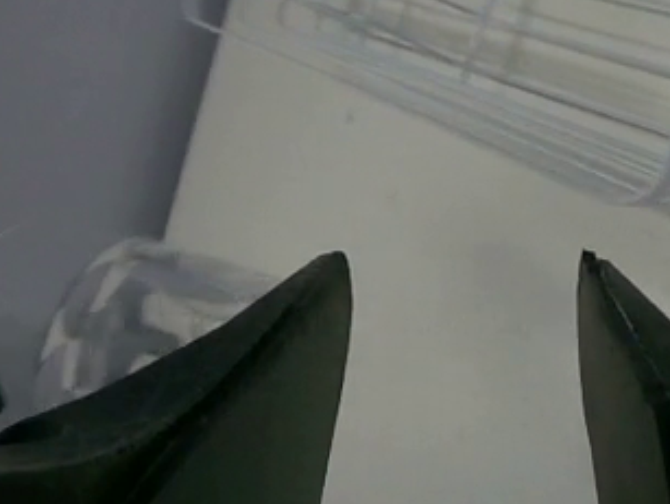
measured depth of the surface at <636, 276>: 41.9 cm.
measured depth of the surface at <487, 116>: 50.9 cm.
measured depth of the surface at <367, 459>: 57.8 cm.
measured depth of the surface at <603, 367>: 11.2 cm.
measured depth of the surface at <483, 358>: 50.2 cm.
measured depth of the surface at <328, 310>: 13.9 cm.
